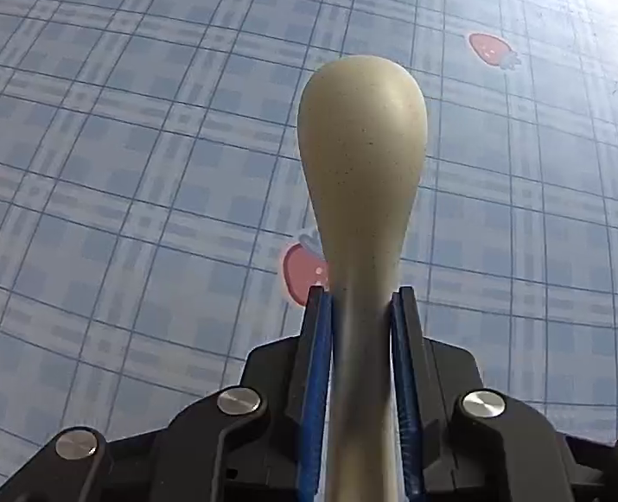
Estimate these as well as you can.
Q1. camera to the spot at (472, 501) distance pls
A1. Looks like 6.8 cm.

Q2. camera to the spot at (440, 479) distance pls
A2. Looks like 6.9 cm.

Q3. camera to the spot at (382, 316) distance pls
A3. Looks like 11.8 cm.

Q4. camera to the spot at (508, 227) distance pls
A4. Looks like 21.2 cm.

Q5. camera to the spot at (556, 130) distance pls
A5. Looks like 23.8 cm.

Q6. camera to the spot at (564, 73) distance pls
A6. Looks like 25.6 cm.

